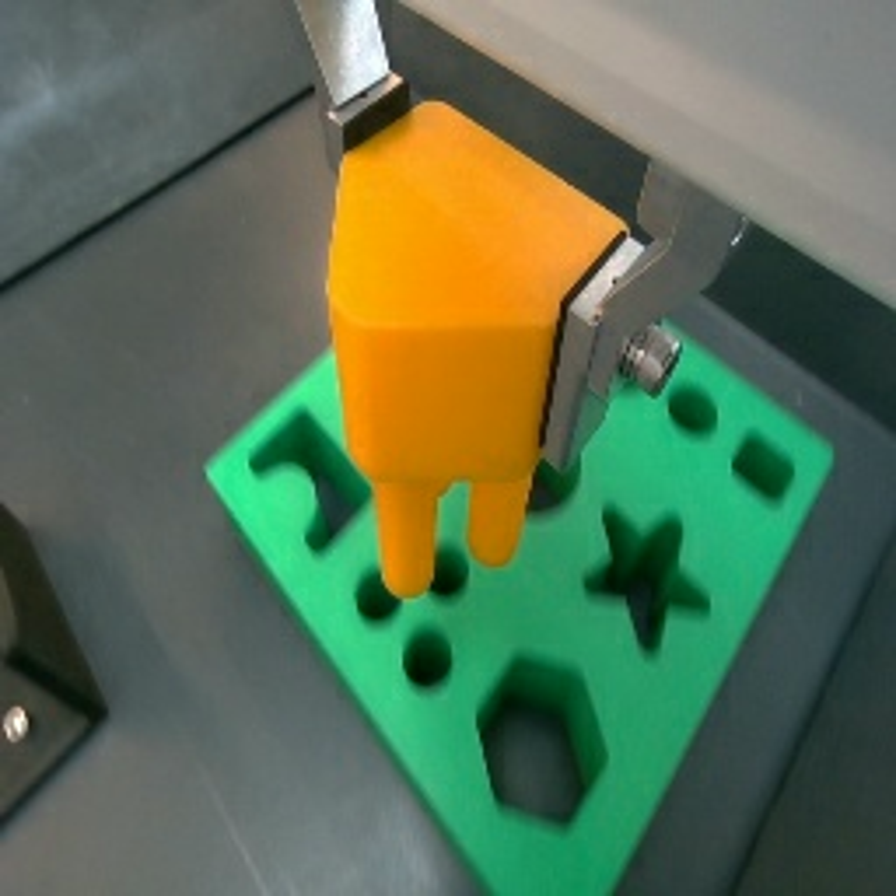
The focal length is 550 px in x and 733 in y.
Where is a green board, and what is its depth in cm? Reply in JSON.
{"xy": [638, 575], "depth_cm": 29.6}
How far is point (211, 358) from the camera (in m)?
0.382
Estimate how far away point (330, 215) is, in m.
0.449
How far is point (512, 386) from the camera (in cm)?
11.8
